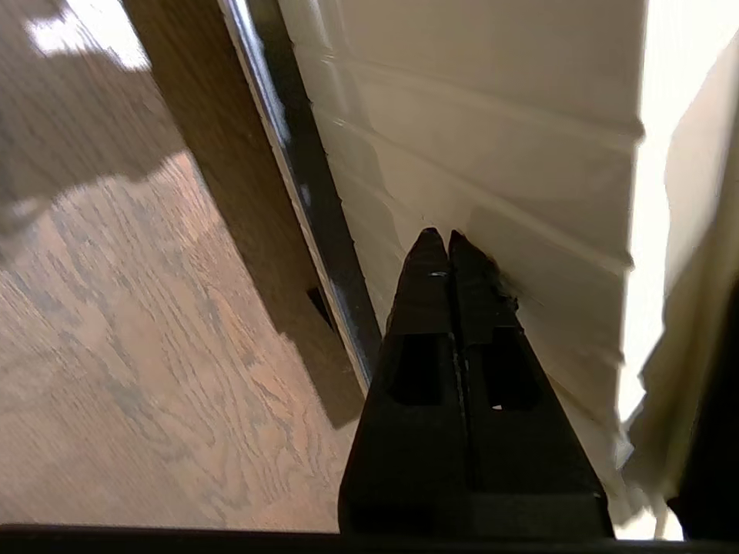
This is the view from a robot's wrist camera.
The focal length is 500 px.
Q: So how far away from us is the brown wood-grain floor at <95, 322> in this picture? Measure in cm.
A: 47.5
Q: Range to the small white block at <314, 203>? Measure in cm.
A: no small white block in this image
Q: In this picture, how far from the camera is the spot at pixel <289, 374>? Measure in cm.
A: 60.0
